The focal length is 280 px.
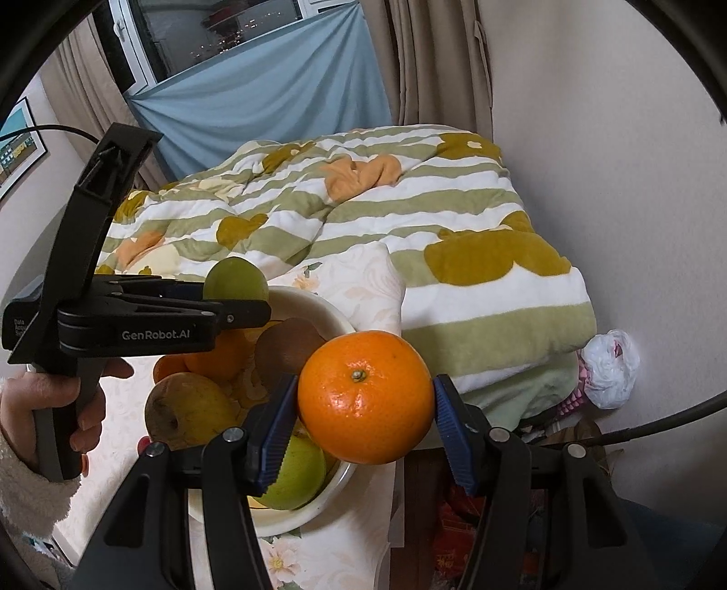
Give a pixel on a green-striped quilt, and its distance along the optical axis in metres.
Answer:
(408, 217), 0.586 metres

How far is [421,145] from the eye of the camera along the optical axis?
73.7 cm

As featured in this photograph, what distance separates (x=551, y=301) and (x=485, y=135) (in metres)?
0.992

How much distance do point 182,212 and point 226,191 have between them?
17.7 cm

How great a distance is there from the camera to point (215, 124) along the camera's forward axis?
107.1 cm

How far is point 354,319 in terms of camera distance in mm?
230

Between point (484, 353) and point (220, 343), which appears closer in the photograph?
point (220, 343)

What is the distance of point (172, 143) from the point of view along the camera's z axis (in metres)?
1.090

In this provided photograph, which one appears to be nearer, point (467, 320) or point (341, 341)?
point (341, 341)

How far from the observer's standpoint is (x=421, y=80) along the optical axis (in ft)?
2.725

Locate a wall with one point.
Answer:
[613,158]

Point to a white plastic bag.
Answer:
(609, 362)

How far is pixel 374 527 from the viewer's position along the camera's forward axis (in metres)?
0.134

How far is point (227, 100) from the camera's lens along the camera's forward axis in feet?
3.209

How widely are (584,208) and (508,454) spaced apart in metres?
0.706

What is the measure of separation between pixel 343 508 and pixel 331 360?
11.6 centimetres

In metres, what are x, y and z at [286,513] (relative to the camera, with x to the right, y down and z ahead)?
(-0.049, 0.128, 0.137)

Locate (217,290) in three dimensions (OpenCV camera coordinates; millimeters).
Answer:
(-101, -14, 172)

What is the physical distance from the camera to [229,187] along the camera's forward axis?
861 millimetres

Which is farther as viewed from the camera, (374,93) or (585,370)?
(374,93)
